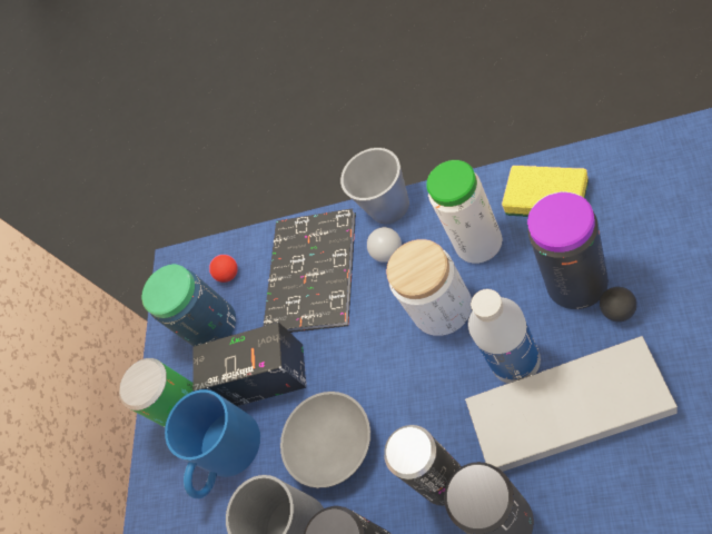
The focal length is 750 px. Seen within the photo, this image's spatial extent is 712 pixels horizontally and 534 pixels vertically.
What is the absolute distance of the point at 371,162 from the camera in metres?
1.020

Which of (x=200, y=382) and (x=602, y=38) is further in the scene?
(x=602, y=38)

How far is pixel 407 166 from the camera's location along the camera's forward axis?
1942 millimetres

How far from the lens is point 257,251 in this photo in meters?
1.097

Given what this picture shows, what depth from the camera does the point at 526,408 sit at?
0.823m

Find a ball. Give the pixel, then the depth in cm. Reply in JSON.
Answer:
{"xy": [383, 244], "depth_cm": 97.1}

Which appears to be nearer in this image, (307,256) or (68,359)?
(307,256)

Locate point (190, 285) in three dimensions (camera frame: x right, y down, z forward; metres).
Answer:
(-0.210, 0.023, 0.954)

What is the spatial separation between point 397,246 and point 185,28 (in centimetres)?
189.2

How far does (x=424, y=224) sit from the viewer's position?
101.5 cm

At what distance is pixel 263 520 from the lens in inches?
34.53

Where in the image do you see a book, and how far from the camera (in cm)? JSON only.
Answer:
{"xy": [312, 272], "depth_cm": 102.8}

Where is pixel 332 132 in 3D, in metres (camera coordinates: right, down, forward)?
(-0.067, -0.373, 2.094)

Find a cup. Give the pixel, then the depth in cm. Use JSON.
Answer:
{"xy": [375, 179], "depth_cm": 104.3}

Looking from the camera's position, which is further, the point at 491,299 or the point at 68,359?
the point at 68,359

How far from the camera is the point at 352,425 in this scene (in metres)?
0.908

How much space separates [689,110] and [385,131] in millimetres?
748

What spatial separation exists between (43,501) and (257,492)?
1.342 feet

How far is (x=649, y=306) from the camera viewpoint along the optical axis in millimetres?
851

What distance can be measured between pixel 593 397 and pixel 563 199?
8.43 inches

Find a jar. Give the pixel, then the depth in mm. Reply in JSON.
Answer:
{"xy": [569, 249], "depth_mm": 763}
